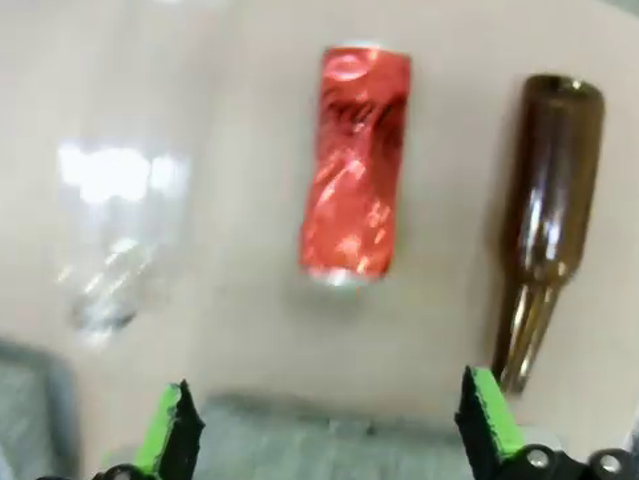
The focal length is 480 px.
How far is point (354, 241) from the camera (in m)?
0.265
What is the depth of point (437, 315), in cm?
29.2
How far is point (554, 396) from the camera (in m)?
0.288
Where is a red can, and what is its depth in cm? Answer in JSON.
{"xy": [355, 182], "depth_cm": 25.9}
